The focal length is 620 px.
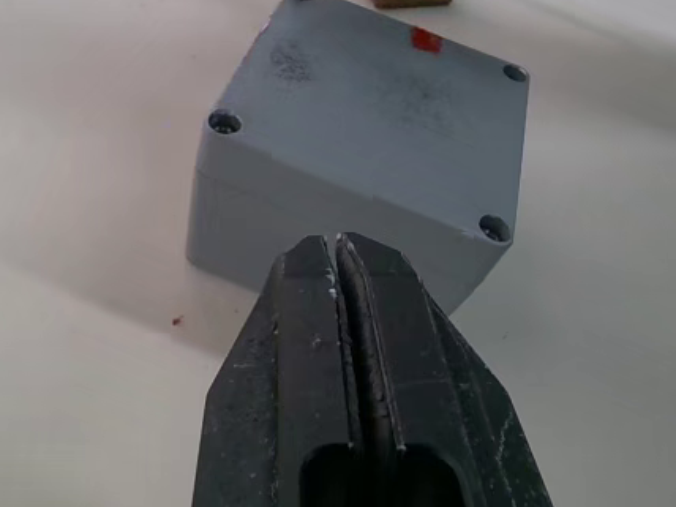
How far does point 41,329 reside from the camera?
141mm

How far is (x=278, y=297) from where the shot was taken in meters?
0.075

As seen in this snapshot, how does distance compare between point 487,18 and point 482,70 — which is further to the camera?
point 487,18

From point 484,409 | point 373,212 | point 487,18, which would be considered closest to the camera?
point 484,409

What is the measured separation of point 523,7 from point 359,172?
0.204 m

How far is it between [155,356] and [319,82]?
7.5 centimetres

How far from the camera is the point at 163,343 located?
0.489ft

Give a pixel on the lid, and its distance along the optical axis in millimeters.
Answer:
[389,105], 147 millimeters

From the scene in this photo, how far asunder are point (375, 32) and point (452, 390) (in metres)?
0.115

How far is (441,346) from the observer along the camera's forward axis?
0.069 meters

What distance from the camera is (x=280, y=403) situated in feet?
0.203

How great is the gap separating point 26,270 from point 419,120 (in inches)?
4.02

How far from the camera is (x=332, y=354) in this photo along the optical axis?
0.066 meters

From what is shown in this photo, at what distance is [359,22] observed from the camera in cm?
15.5

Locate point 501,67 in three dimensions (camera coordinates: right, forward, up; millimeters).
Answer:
(42, 162, 48)

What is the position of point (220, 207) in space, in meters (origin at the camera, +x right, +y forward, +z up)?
(-0.028, 0.143, 0.011)

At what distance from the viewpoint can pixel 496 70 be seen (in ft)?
0.531

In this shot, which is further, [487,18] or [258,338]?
[487,18]
